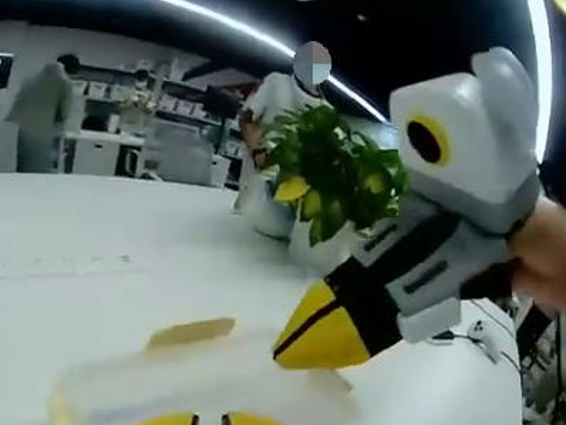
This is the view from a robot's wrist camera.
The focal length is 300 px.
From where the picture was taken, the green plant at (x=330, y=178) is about 0.53 meters away.
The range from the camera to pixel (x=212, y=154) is 2.64 meters.
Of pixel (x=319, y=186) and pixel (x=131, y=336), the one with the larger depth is pixel (x=319, y=186).
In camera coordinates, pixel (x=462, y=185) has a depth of 0.13 meters.
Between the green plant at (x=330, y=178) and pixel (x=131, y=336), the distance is 0.41 meters.
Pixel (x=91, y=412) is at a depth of 0.14 meters.
